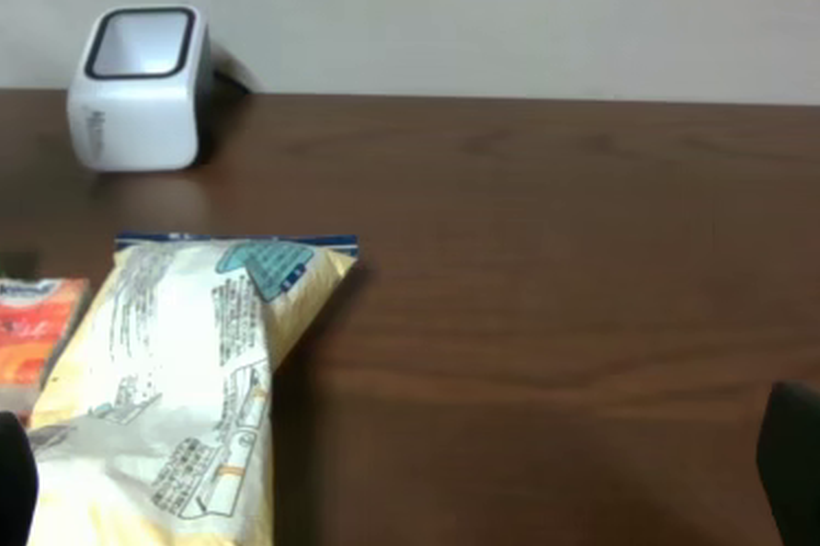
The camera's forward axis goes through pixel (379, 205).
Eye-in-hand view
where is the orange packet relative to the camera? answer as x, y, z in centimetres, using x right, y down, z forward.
(-16.8, 5.4, 32.9)
